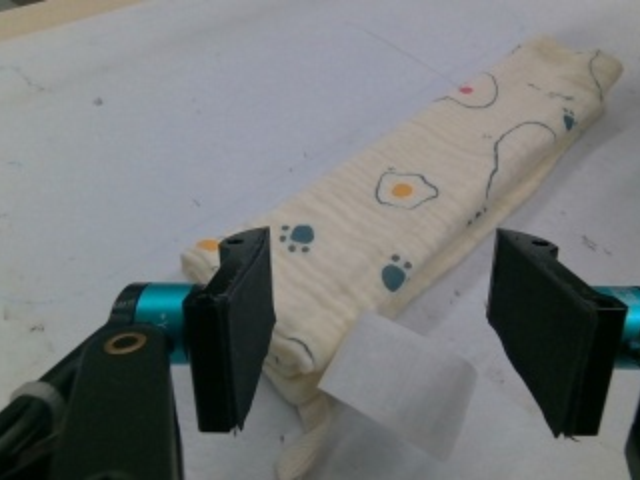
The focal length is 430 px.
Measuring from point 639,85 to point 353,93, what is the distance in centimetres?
22.8

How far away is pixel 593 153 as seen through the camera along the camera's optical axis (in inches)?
10.52

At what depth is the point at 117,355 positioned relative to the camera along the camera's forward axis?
6.5 cm

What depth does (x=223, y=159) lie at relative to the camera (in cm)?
23.7

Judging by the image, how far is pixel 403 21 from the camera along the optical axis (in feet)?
1.182

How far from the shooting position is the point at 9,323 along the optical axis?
173mm

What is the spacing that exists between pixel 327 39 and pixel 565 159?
19.1 cm

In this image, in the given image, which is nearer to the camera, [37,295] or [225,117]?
[37,295]

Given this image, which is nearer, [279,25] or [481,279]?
[481,279]

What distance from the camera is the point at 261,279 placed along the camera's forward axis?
90mm

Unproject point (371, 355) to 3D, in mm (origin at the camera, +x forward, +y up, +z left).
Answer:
(135, -36, -16)

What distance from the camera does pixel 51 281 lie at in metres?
0.185

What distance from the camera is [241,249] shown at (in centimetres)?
9.0

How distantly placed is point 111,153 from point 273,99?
0.327 ft

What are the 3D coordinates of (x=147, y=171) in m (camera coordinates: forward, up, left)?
(0.227, 0.036, 0.089)

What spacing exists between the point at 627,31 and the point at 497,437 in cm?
40.2

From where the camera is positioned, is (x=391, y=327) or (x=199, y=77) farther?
(x=199, y=77)
